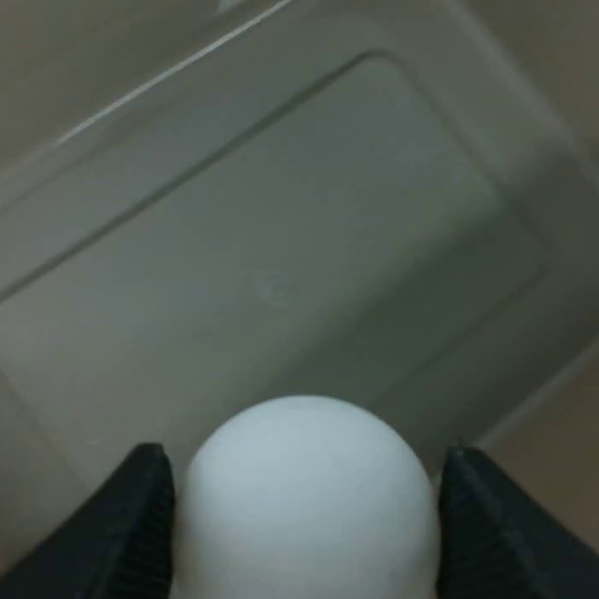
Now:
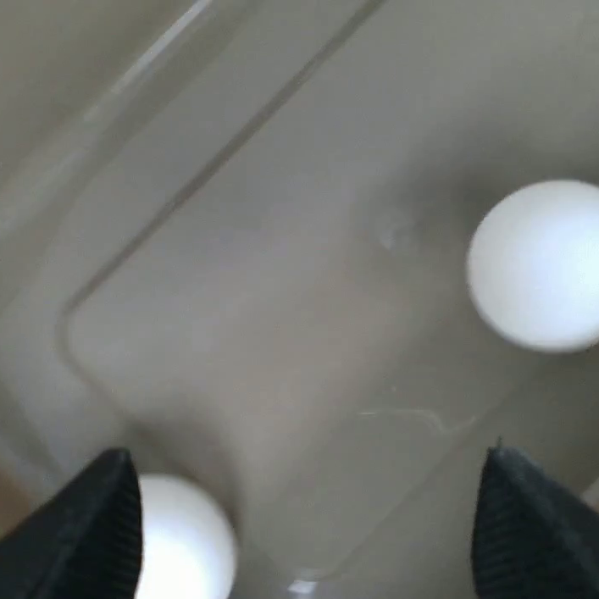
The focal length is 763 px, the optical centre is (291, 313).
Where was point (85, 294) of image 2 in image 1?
[3, 294]
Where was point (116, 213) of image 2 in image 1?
[41, 231]
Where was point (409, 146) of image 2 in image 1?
[289, 221]
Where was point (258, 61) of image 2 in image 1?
[181, 132]
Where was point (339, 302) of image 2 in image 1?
[214, 334]
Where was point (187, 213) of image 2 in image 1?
[102, 242]
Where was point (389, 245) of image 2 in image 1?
[261, 296]
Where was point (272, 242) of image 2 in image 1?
[168, 278]
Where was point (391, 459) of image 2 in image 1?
hidden
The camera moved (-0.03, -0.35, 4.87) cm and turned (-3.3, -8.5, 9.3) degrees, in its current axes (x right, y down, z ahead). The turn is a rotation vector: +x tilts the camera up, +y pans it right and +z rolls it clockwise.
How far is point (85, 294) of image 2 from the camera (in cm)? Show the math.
In image 1: (3, 294)
Lens distortion: small
With the camera's turn undone = (3, 294) rotated by (3.3, 8.5, -9.3) degrees = (123, 288)
Disparity in x = 123 − 85 = 38 px
Pixels from centre = 123 − 291 = -168 px
Depth = (focal length × move right − pixels from centre × move ahead) / disparity = (763 × (-0.03) − (-168) × 4.87) / 38 = (-22.89 − (-818.16)) / 38 = 795.27 / 38 = 20.9 cm
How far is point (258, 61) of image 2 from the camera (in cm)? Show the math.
In image 1: (181, 132)
Lens distortion: small
With the camera's turn undone = (181, 132) rotated by (3.3, 8.5, -9.3) degrees = (262, 99)
Disparity in y = 99 − 61 = 38 px
Pixels from centre = 99 − 313 = -214 px
Depth = (focal length × move down − pixels from centre × move ahead) / disparity = (763 × (-0.35) − (-214) × 4.87) / 38 = (-267.05 − (-1042.18)) / 38 = 775.13 / 38 = 20.4 cm
